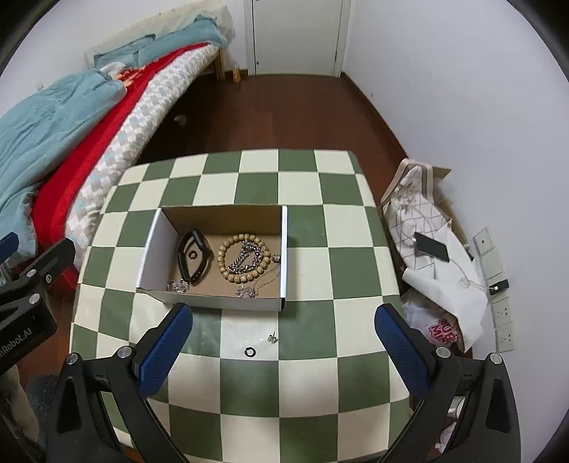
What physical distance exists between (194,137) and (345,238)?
124.4 cm

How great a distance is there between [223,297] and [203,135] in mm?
1275

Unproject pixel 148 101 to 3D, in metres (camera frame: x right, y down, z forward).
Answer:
(-0.519, -0.542, 0.598)

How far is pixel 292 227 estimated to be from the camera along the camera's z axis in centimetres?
34.6

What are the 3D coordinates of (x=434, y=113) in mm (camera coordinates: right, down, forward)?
(702, -598, 702)

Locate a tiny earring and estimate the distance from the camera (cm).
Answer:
(273,338), 26.5 cm

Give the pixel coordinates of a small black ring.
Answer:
(251,352)

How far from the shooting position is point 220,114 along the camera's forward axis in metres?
1.32

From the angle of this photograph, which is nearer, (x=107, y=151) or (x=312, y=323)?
(x=312, y=323)

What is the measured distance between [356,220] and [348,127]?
1.19 meters

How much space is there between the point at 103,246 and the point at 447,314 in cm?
87.8

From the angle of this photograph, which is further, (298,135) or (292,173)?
(298,135)

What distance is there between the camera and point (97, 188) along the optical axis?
39.5cm

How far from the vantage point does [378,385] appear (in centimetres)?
23.1

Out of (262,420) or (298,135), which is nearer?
(262,420)

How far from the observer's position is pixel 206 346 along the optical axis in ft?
0.84

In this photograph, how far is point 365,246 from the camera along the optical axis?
0.33 metres

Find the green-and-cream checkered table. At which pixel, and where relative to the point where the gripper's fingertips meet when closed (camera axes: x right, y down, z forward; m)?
(306,360), offset (0.029, 0.115, 0.124)

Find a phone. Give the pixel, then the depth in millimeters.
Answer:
(432, 248), 602 millimeters

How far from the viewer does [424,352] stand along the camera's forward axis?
0.06 metres

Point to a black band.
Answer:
[194, 258]

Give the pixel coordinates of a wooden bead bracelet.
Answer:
(244, 258)

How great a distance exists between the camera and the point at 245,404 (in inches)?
8.72
